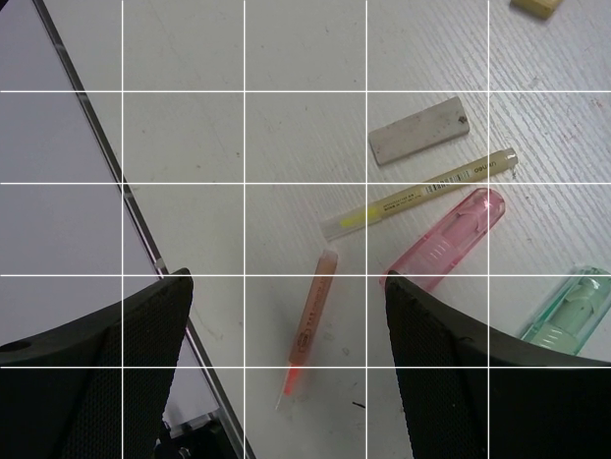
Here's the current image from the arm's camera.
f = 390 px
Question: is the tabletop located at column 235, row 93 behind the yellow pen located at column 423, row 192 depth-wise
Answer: yes

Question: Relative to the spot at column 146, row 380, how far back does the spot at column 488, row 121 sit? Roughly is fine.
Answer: 11 cm

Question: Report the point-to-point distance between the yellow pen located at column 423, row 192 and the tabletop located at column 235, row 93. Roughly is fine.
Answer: 15 cm

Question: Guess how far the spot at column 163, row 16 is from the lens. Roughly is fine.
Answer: 29 cm

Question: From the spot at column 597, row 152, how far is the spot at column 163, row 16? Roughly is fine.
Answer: 30 cm

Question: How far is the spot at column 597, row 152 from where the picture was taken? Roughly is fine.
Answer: 20 cm

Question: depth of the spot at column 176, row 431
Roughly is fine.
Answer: 31 cm

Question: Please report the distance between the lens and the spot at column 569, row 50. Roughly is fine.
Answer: 20 cm

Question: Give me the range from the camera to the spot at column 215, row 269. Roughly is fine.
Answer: 29 cm

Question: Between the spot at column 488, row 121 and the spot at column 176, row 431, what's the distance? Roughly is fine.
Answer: 32 cm

